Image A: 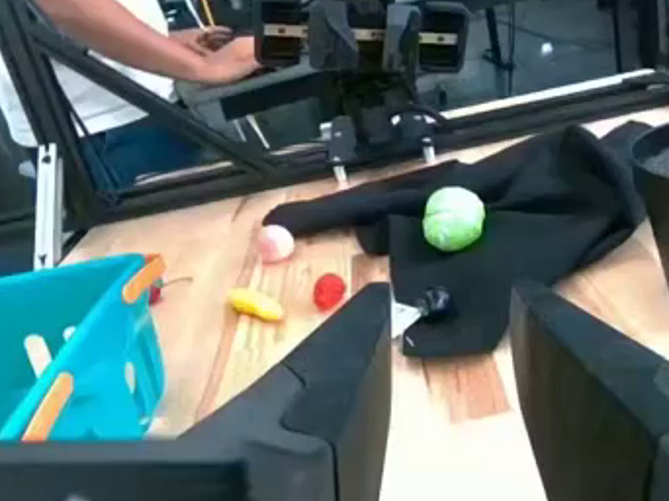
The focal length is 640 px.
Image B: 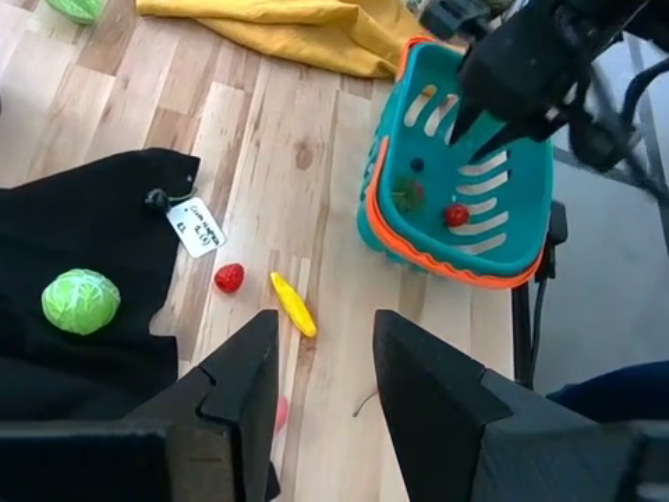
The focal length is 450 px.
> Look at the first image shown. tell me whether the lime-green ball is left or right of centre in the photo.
Right
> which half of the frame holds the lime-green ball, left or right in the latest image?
Left
